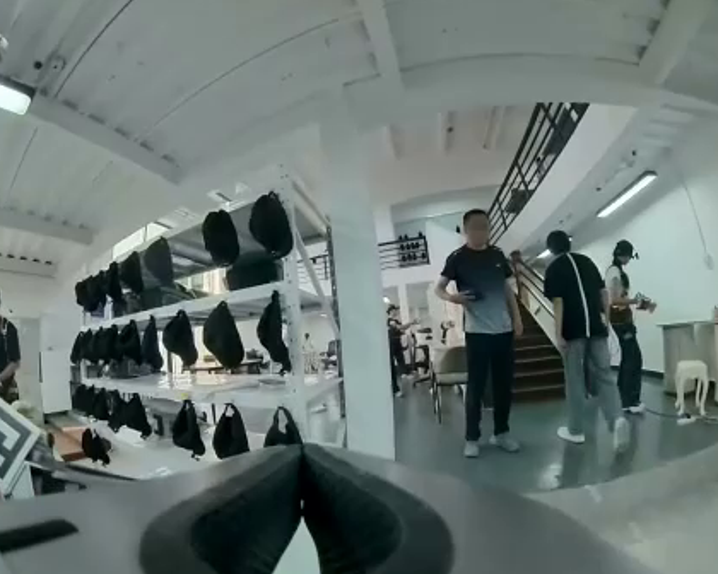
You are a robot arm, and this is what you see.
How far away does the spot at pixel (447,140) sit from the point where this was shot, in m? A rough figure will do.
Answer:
5.58 meters.
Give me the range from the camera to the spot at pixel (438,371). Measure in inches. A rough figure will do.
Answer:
98 inches.
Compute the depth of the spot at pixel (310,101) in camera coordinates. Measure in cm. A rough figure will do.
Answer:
161 centimeters.
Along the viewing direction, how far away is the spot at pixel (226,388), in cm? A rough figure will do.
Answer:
96 centimeters.
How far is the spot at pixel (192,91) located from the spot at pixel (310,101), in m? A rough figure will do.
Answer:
0.79 meters.
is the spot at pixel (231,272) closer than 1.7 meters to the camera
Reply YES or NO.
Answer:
YES.
